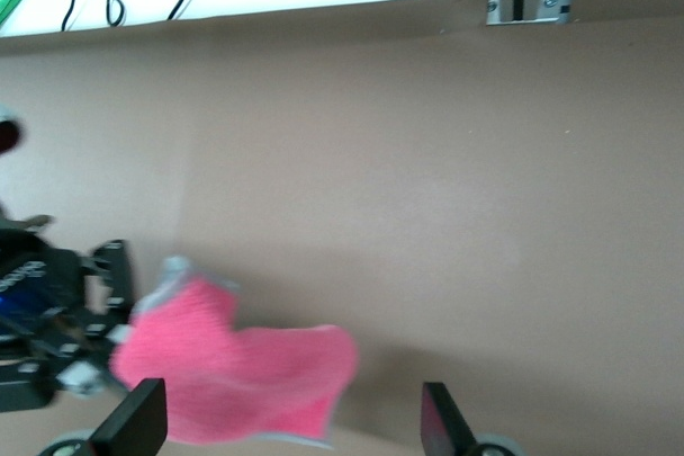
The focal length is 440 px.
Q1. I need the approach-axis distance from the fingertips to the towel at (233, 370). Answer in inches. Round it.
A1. 4

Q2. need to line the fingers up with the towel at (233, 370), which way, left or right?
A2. left

